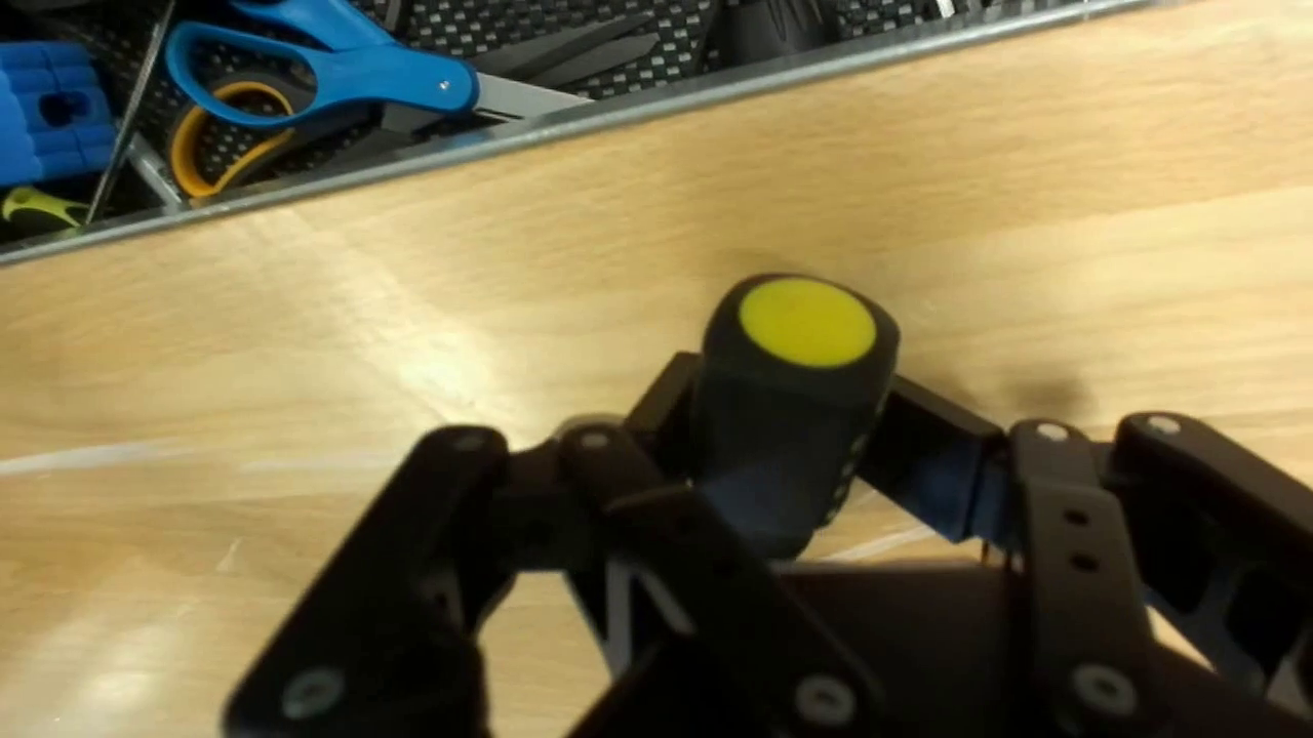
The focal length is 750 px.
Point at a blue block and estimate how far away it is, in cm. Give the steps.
Position in the image: (36, 132)
Opposite edges: (58, 41), (58, 179)
Size in pixels = 179 − 41 = 138 px
Physical size ≈ 5.1 cm
Depth = focal length × physical size ÷ size in pixels = 750 × 5.1 ÷ 138 = 27.7 cm
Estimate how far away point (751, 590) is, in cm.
8.0
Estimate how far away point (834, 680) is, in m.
0.069
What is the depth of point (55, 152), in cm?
28.5
